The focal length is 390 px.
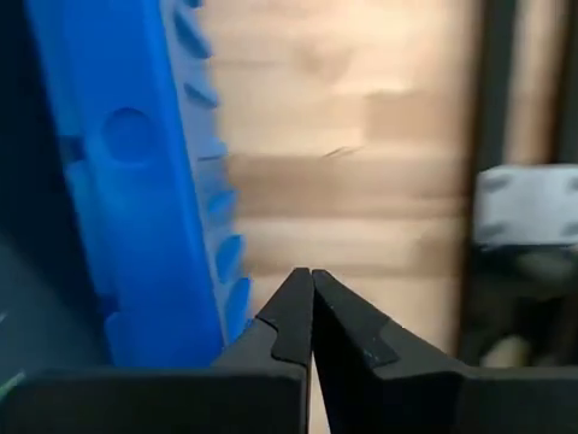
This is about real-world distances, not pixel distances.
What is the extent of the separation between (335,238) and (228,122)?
0.11 m

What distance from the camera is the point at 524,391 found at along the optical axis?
1.40 inches

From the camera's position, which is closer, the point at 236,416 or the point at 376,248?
the point at 236,416

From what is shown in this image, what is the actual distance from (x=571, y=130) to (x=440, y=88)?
0.09 metres

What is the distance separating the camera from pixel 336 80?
0.854 feet

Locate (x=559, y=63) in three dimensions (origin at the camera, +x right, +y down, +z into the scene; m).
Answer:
(0.179, -0.102, 0.263)

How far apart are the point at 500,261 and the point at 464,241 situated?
0.03 meters

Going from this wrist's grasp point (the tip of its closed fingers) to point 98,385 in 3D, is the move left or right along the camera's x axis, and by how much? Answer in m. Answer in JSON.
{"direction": "left", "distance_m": 0.023}

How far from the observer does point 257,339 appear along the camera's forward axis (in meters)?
0.07

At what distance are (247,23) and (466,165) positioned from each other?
0.18 metres

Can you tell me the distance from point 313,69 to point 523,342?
0.679 feet

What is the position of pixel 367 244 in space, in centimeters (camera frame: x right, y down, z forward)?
(5.6, 1.9, 27.8)

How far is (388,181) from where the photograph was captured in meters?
0.27

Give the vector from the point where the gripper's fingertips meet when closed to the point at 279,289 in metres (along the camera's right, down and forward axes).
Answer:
(-0.009, -0.002, -0.019)

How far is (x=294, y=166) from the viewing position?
269 mm

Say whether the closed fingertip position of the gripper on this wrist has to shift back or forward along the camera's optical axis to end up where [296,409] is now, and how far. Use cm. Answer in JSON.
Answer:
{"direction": "back", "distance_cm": 7.4}

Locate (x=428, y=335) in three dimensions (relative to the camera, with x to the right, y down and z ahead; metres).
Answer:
(0.103, 0.088, 0.292)

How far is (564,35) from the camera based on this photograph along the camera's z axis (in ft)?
0.85

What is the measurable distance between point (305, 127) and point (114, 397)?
9.61 inches

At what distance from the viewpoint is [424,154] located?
27.0 centimetres

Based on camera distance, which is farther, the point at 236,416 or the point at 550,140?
the point at 550,140

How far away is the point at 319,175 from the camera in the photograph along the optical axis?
27.0 centimetres

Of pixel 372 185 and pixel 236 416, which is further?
pixel 372 185

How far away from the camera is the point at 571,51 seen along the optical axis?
258 mm

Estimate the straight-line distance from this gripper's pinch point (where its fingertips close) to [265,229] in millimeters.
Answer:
167
